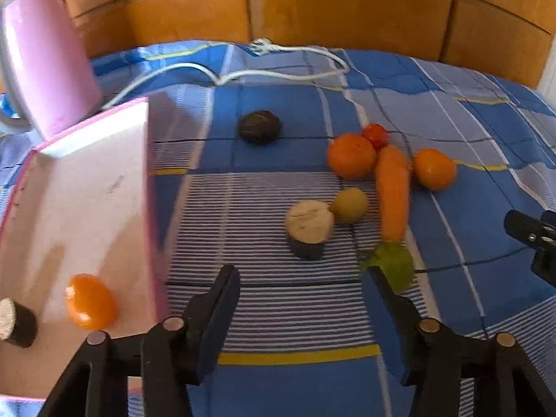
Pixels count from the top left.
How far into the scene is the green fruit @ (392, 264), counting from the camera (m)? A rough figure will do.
It's about 0.15 m away.
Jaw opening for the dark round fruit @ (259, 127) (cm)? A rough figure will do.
Probably around 4 cm.
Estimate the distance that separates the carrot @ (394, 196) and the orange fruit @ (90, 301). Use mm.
It's about 217 mm.
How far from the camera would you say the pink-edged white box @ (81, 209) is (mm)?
Close to 196 mm.
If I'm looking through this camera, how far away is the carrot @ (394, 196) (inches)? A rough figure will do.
That's 8 in.
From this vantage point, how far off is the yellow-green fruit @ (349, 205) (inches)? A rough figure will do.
Around 7 in.
